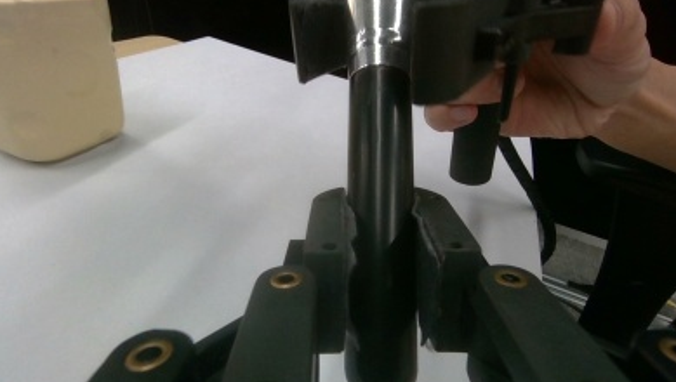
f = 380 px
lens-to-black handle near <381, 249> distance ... 9.1 cm
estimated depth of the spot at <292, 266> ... 7.4 cm
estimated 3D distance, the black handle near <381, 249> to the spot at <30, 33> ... 25.4 cm
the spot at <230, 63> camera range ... 51.2 cm
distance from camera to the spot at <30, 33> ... 22.1 cm
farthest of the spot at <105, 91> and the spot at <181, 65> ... the spot at <181, 65>
